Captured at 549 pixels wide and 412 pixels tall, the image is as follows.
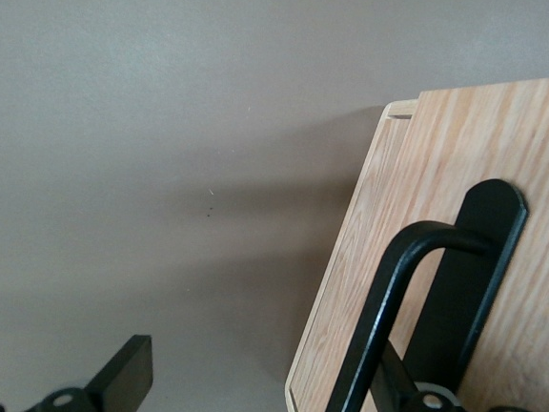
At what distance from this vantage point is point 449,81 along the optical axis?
0.380m

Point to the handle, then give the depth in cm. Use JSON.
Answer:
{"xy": [382, 296], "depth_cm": 12.5}

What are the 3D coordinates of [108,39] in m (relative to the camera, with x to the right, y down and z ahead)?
(-0.142, -0.142, 0.319)

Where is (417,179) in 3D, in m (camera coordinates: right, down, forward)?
(0.079, -0.014, 0.202)

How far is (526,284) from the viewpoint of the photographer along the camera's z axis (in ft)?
0.406

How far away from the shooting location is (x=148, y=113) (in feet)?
1.110

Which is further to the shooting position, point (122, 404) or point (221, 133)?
point (221, 133)

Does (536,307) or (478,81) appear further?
(478,81)

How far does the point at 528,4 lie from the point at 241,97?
314mm

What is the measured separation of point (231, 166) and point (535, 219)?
0.900 feet

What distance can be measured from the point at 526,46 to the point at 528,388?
0.400 metres

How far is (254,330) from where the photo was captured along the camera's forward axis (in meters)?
0.410

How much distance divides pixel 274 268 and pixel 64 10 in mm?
300

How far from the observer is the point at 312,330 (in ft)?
1.314

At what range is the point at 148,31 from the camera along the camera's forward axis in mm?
322

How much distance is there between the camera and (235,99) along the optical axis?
0.348 metres

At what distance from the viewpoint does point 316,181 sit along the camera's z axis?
1.249 ft

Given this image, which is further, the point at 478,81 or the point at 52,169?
the point at 478,81
